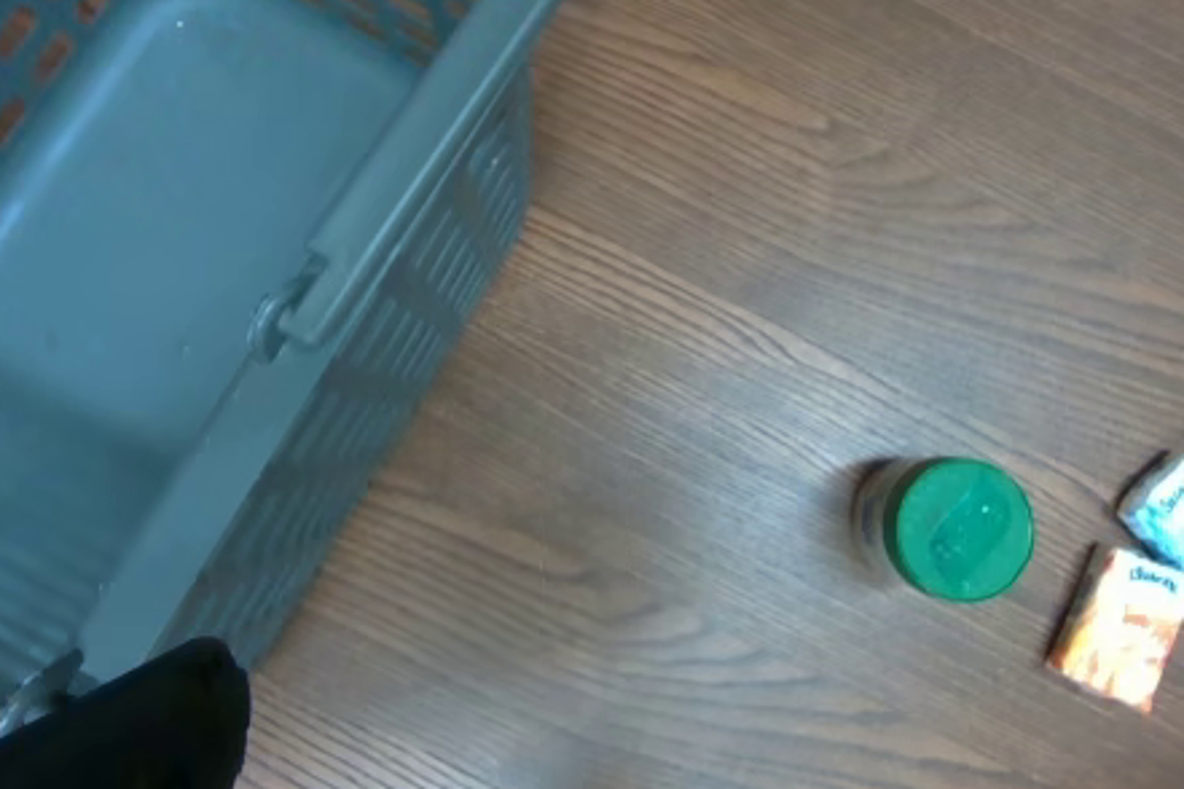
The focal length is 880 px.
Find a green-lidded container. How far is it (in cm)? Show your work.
Pixel: (941, 508)
Endpoints: (943, 460), (943, 599)
Apparent size = 599 - 460 = 139 px
Physical size ≈ 6.3 cm
Depth = focal length × physical size / apparent size = 880 × 6.3 / 139 = 39.9 cm
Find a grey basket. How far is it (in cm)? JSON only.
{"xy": [194, 114], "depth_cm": 46.8}
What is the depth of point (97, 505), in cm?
44.2
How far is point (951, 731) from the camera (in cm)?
46.9
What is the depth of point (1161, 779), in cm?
47.6
